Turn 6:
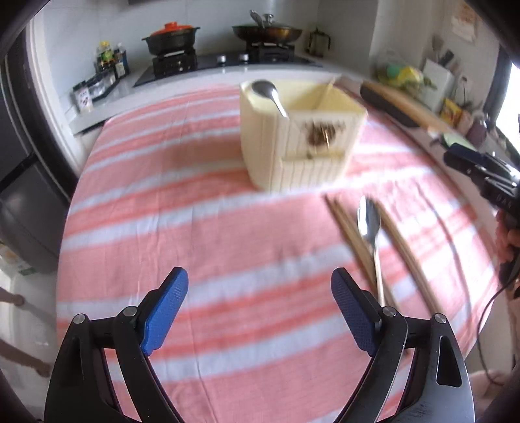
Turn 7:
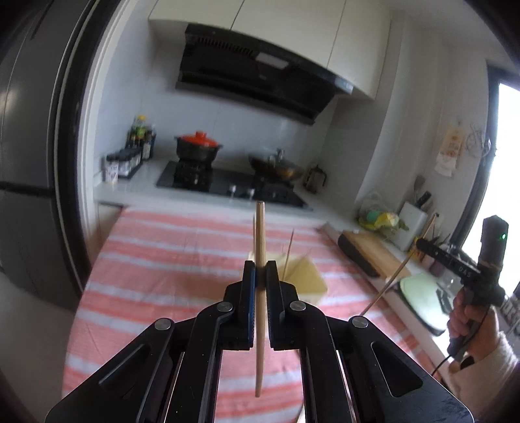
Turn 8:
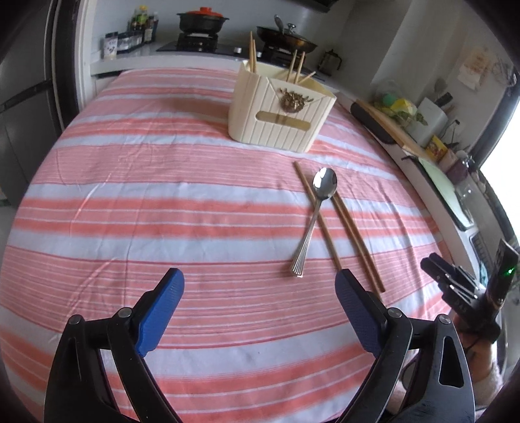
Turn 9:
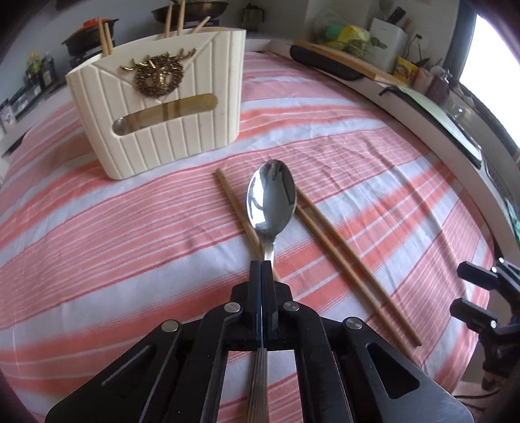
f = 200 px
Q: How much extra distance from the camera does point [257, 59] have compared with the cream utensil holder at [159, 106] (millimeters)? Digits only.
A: 320
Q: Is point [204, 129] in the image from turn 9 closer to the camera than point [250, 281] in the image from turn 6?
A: Yes.
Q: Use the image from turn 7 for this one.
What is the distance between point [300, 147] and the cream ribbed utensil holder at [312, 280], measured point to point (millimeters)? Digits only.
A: 1116
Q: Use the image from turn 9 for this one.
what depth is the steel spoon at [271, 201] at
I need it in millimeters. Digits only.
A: 158
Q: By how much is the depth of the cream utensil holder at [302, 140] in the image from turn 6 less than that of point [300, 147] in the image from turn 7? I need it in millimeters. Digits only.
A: 1113
